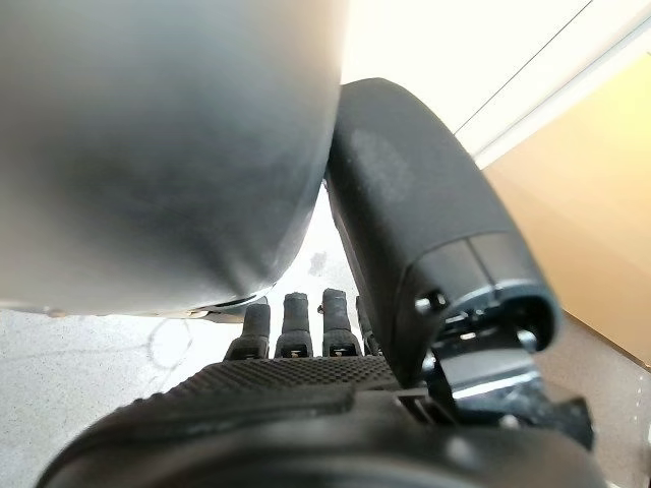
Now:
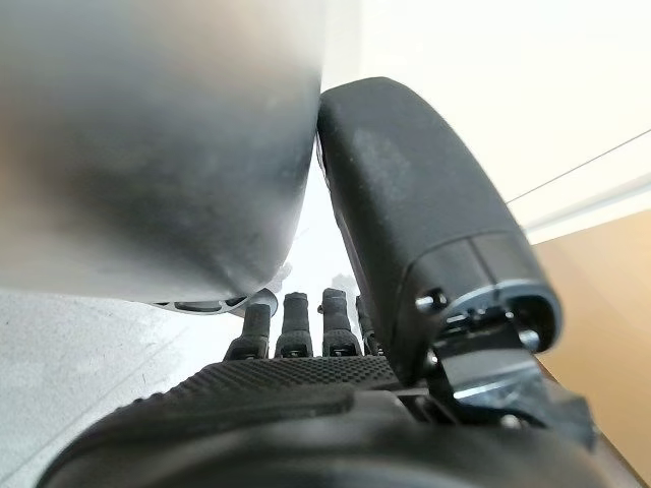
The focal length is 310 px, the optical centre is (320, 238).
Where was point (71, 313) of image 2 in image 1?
[58, 376]
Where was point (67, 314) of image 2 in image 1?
[54, 379]
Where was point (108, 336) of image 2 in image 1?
[105, 385]
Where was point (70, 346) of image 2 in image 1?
[69, 409]
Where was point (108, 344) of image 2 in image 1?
[108, 393]
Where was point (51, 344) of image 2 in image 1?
[47, 413]
